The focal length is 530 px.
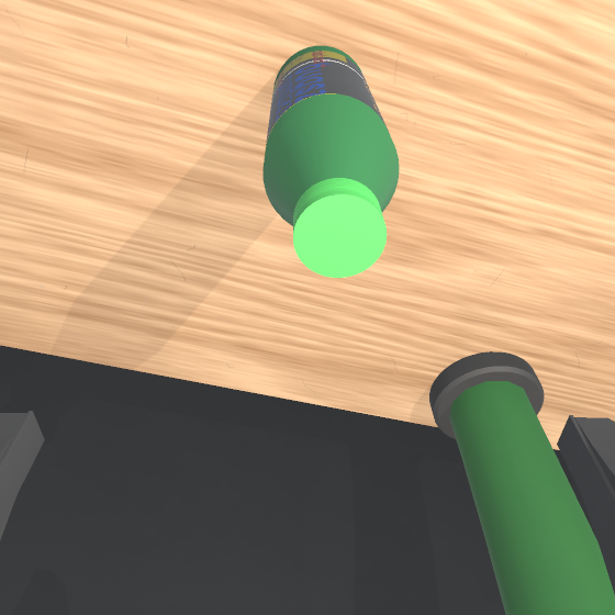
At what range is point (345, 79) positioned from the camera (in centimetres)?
23.3

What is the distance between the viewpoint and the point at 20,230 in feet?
1.161

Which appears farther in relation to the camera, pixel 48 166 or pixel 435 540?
pixel 435 540

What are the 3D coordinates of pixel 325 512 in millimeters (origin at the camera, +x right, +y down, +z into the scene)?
(17, 196, 508)

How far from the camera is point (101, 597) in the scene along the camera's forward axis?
0.395 metres

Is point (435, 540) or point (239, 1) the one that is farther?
point (435, 540)

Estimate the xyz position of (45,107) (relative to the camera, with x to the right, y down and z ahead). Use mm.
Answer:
(-152, -116, 308)

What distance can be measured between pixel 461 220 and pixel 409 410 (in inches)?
7.21

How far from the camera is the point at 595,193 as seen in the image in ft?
1.137

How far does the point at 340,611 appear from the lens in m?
0.437

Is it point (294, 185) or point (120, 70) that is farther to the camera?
point (120, 70)

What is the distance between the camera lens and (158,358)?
422 millimetres

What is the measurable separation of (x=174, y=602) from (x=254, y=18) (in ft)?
1.333

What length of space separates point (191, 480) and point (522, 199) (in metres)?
0.370

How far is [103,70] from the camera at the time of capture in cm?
29.7

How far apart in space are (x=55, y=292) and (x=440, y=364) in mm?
300

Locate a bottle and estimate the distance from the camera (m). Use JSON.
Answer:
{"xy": [330, 161], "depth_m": 0.181}

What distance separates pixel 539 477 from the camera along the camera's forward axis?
340 millimetres
